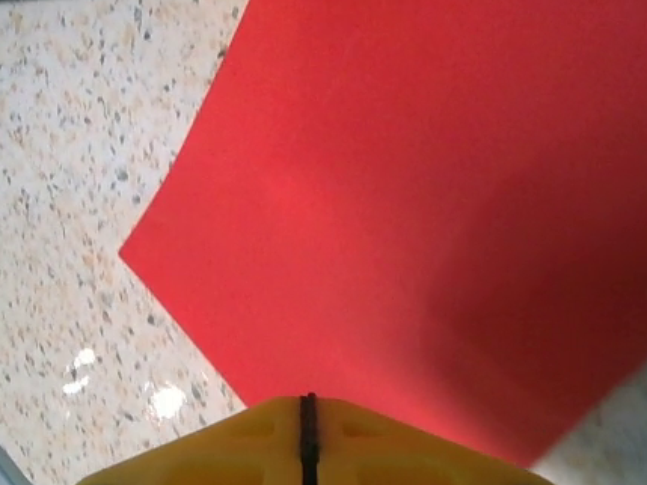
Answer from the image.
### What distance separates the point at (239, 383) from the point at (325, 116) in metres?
Around 0.06m, point to point.

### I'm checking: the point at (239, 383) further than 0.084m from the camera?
Yes

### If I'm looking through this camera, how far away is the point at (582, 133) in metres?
Somewhere near 0.09m.

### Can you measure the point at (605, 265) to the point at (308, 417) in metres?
They're about 0.05m apart.

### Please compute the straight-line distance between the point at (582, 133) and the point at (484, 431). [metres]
Straight line: 0.05m.

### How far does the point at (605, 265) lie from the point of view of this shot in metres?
The depth is 0.09m.

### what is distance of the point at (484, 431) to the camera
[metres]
I'd estimate 0.11m.

